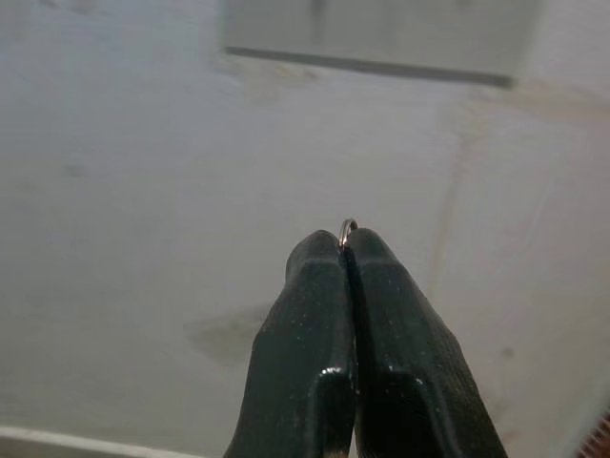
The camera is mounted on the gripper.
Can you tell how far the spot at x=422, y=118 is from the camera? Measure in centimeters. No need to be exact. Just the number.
41
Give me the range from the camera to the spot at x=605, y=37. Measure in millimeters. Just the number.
360
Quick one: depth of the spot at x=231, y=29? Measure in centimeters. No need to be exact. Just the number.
39
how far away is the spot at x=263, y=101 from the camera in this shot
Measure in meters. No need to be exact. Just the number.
0.43
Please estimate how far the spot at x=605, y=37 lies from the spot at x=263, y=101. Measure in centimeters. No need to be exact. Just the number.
33
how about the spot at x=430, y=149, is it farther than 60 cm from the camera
no
